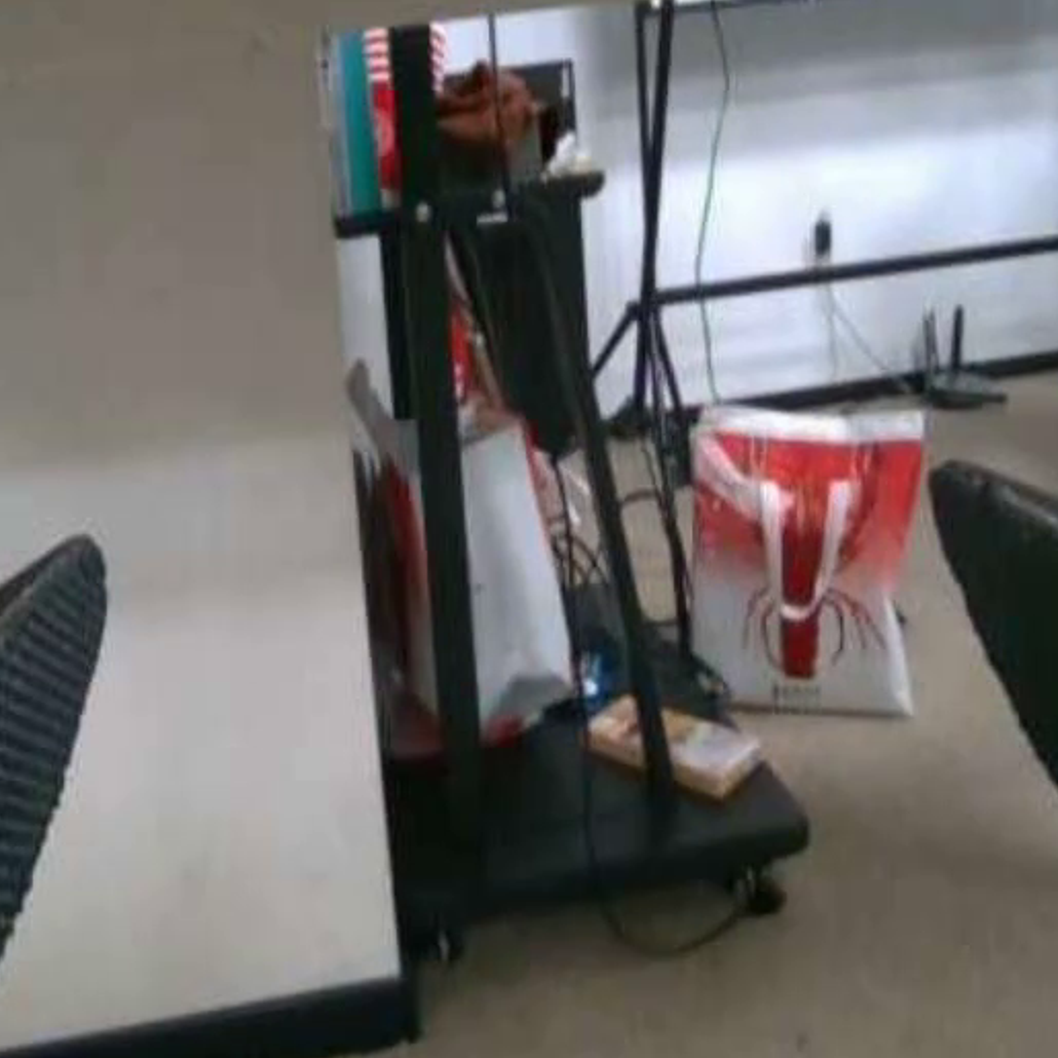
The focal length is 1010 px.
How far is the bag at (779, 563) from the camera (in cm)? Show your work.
Physical size: about 26.2 cm
Opposite edges: (695, 563), (900, 563)
Size in the image = 900 - 695 = 205 px
Distance from the camera = focal length * physical size / size in the image = 1010 * 26.2 / 205 = 129.1 cm
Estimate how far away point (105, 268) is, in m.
0.794
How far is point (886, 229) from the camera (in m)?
3.036
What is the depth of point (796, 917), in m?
1.013
